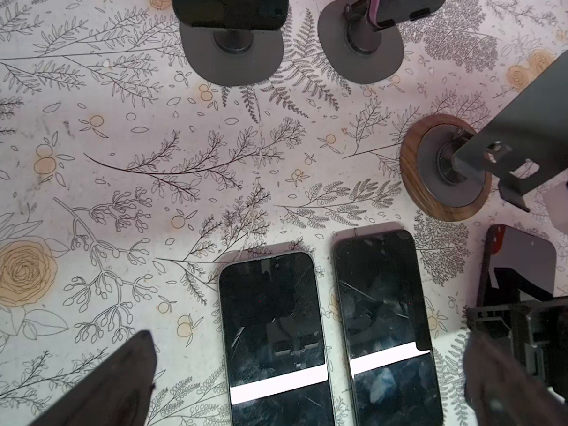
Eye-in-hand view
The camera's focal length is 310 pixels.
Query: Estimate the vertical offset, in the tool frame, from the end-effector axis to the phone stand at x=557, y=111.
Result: 0.031 m up
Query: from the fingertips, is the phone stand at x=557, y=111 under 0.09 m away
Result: No
